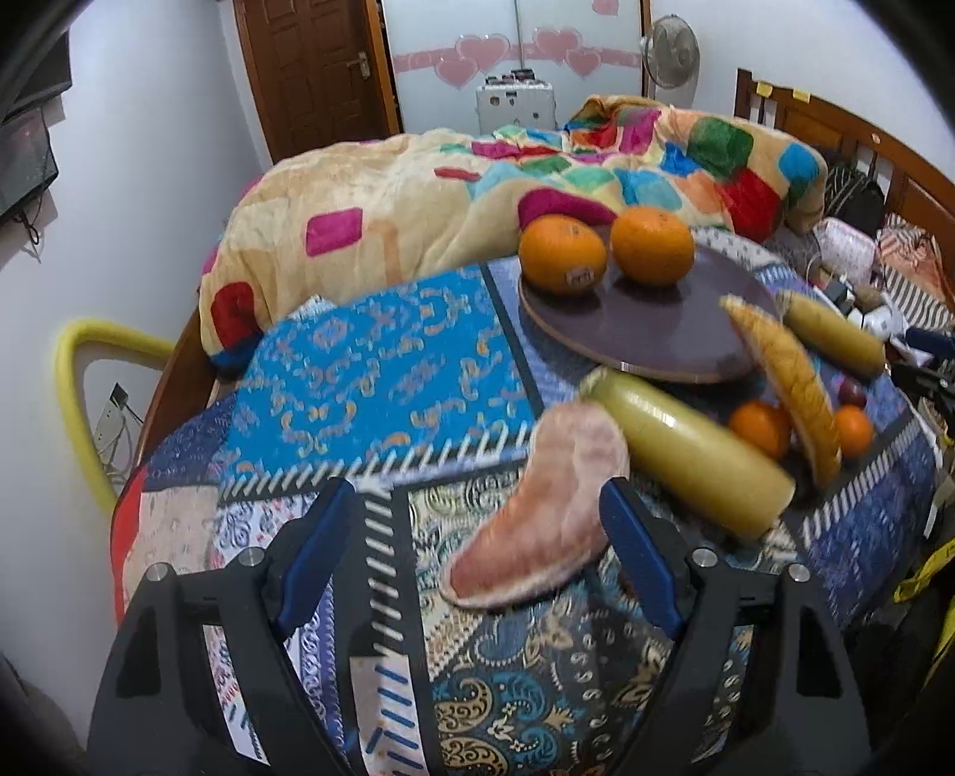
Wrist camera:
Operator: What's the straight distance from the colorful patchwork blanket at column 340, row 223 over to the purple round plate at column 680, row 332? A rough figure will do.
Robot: ~474 mm
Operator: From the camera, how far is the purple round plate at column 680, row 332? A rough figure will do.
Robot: ~217 mm
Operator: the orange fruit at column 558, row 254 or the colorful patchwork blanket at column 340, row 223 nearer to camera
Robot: the orange fruit
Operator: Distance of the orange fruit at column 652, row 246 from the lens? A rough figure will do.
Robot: ~224 mm
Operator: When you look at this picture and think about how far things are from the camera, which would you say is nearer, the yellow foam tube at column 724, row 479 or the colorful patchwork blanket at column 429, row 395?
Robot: the yellow foam tube
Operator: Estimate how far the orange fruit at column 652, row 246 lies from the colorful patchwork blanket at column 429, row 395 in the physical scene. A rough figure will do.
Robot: ~183 mm
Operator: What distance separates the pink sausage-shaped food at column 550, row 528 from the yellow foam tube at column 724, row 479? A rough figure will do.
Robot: ~76 mm
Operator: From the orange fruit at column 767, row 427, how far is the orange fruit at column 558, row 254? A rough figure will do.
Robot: ~161 mm
